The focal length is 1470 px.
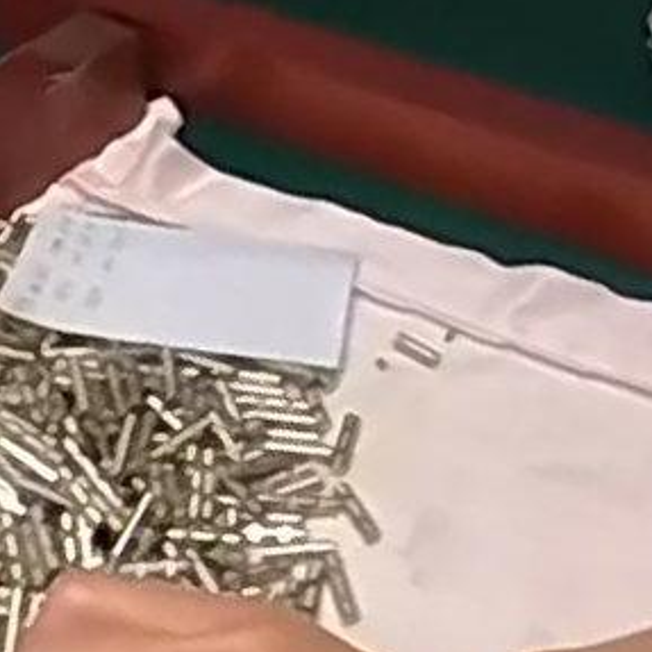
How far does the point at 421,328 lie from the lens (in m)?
0.460

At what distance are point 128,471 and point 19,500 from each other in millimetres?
30

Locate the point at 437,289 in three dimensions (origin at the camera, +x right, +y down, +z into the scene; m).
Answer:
(0.036, -0.012, 0.471)

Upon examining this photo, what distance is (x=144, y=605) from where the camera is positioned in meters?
0.303

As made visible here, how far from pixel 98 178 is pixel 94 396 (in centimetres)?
10.6

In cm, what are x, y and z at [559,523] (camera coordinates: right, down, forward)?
(6.6, 5.5, 41.3)

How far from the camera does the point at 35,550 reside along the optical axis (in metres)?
0.395

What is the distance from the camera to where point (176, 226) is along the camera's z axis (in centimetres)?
48.5

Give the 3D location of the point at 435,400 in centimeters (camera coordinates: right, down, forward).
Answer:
(3.3, 2.2, 44.3)

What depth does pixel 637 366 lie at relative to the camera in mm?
445

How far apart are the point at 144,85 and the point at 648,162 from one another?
0.608 ft

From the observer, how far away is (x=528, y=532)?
412mm

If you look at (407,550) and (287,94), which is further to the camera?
(287,94)

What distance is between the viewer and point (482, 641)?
1.264ft

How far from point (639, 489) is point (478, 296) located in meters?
0.086

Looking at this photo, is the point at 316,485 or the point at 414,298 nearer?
the point at 316,485

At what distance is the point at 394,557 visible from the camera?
40.6 centimetres

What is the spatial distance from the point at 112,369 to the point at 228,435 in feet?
0.137

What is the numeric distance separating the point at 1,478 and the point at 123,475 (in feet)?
0.108

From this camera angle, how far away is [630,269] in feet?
1.581
